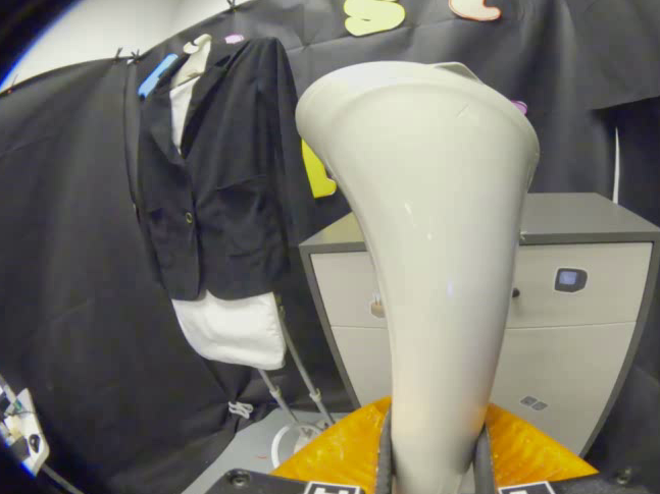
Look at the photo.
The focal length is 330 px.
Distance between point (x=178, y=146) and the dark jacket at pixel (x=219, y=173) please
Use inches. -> 4.9
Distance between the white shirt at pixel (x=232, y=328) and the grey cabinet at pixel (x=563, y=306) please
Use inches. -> 25.4
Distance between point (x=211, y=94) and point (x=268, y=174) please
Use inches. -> 9.1
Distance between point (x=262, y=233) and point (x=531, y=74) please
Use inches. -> 31.5
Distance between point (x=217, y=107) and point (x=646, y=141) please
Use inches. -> 36.5
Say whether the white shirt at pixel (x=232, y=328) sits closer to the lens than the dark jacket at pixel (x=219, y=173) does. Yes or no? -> no
